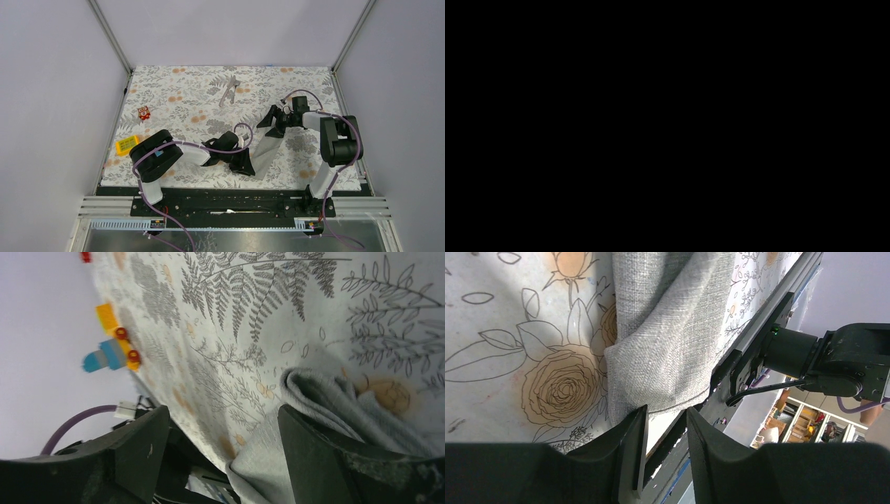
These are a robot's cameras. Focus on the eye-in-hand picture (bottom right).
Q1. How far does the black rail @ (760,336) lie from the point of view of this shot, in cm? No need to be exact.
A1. 31 centimetres.

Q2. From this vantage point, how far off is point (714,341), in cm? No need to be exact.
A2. 15 centimetres.

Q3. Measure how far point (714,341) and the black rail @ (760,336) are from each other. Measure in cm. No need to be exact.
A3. 19 centimetres.

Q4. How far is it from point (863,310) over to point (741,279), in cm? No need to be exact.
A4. 50 centimetres.

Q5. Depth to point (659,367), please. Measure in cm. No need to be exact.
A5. 13 centimetres.

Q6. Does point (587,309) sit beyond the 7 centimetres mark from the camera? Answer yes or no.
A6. Yes.

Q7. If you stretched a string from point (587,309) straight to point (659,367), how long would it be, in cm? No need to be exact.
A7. 5 centimetres.

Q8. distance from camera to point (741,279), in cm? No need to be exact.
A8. 21 centimetres.

